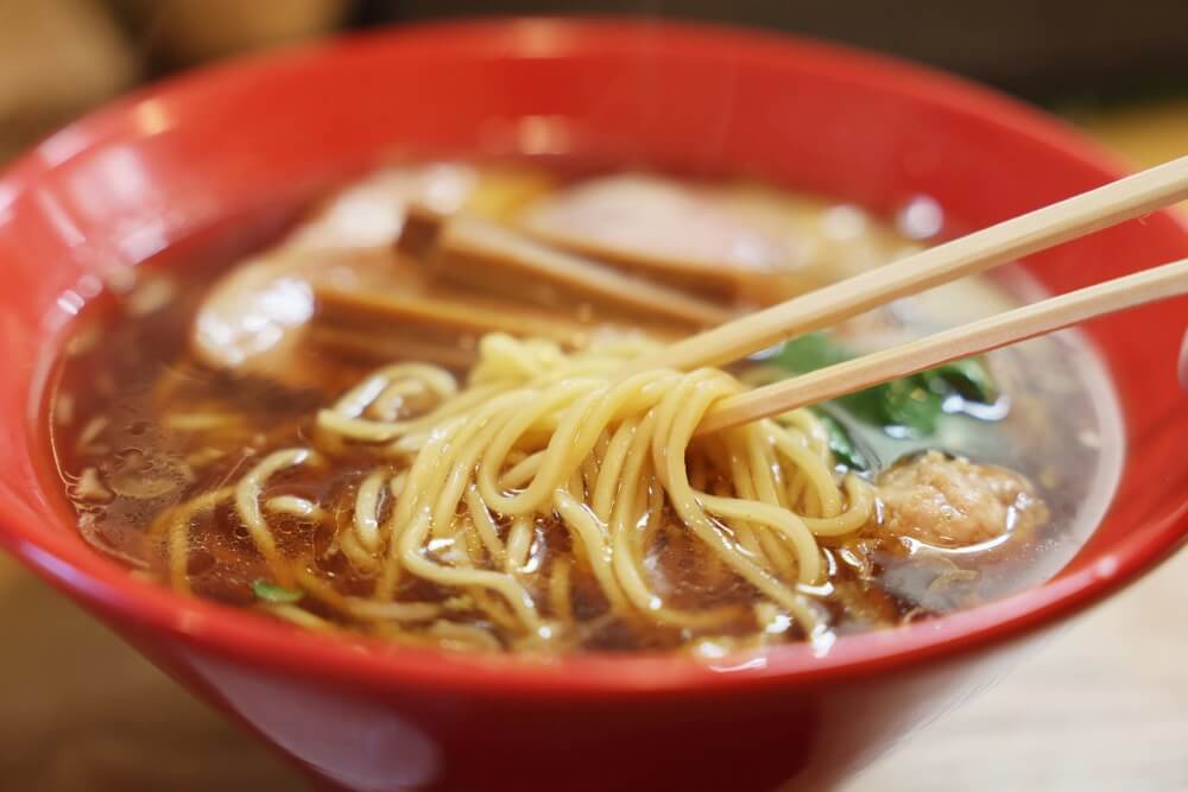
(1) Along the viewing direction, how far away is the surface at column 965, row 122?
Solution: ~36.9 cm
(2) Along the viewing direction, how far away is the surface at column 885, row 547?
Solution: ~27.7 cm
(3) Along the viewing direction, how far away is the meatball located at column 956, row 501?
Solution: ~28.2 cm
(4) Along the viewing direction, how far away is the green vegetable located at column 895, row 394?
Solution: ~30.9 cm
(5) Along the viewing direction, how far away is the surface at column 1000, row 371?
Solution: ~32.8 cm
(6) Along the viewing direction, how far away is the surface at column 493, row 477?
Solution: ~28.2 cm
